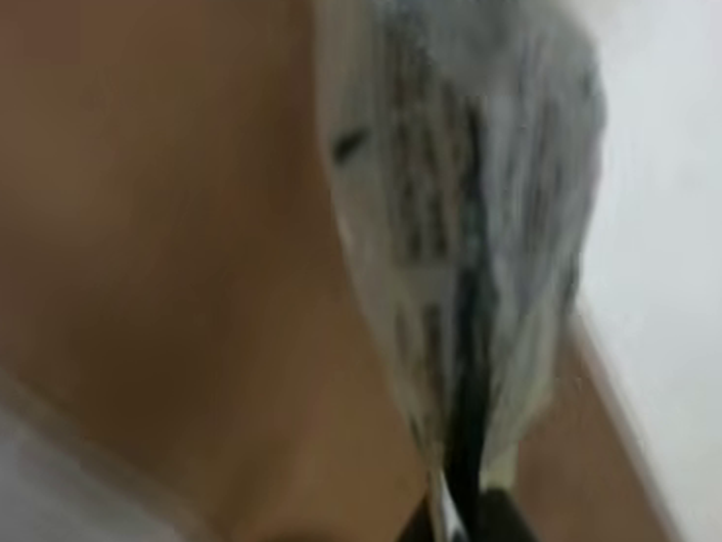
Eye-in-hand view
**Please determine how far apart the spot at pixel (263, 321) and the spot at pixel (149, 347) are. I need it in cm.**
about 5.7 centimeters

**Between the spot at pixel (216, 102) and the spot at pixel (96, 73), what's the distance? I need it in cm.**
about 5.3 centimeters

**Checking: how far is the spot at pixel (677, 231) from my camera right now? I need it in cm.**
about 34.1 centimeters

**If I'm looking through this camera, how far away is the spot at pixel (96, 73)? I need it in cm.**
about 30.9 centimeters

